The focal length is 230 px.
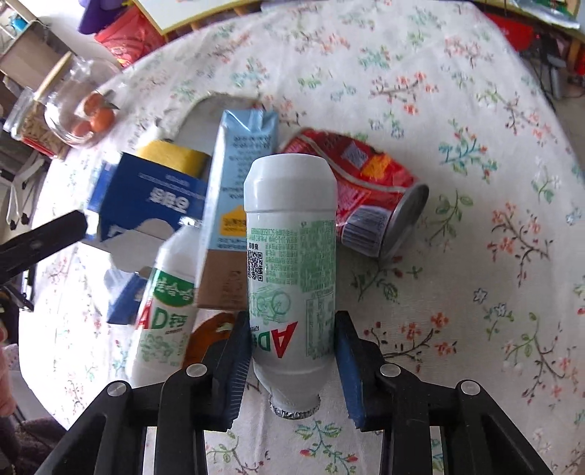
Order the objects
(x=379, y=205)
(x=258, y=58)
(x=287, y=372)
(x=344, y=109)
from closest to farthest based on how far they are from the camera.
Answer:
(x=287, y=372) → (x=379, y=205) → (x=344, y=109) → (x=258, y=58)

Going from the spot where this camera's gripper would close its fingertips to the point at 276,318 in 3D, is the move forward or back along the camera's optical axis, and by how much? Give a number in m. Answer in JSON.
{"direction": "back", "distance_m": 0.039}

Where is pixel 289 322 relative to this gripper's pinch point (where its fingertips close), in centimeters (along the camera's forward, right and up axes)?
(-4.0, -0.2, 0.8)

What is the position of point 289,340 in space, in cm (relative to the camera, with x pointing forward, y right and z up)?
(9.0, -0.1, -3.6)

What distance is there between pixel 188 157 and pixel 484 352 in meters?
0.268

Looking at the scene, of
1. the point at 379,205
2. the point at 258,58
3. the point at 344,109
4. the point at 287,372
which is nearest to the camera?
the point at 287,372

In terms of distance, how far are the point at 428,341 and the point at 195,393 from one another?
0.137 m

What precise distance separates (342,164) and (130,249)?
0.495 ft

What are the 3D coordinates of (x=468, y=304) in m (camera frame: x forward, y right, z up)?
(0.133, 0.116, -0.040)

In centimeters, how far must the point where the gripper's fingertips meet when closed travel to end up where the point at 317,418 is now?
8.1

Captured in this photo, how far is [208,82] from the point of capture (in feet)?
0.883

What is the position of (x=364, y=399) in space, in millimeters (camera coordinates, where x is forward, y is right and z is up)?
(61, 21, -46)

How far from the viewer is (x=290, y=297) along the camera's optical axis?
89 millimetres

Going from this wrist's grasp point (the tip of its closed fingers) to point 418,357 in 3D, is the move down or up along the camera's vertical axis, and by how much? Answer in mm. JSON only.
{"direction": "down", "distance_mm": 35}

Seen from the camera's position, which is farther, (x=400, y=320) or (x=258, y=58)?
(x=258, y=58)

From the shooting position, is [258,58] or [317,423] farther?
[258,58]

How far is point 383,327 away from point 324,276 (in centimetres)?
8.1

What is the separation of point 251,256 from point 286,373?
49mm

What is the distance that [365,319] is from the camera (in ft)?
0.493

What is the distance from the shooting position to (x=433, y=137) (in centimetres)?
17.1

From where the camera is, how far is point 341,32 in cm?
24.0

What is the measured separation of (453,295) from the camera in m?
0.138

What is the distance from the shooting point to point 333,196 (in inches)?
3.66

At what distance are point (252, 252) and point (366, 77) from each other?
22.4 cm

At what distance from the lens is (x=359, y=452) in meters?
0.122

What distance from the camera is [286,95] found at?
0.225 metres
